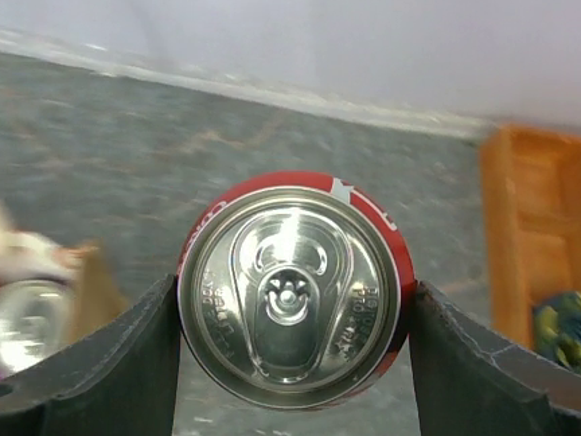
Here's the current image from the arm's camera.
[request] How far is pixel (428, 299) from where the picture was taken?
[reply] 5.0 inches
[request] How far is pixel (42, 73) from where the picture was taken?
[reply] 18.4 inches
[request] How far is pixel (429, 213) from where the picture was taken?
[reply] 19.5 inches
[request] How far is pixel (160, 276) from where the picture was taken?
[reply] 16.7 inches
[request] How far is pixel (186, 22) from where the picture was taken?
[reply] 16.9 inches
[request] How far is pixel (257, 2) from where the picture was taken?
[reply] 16.0 inches
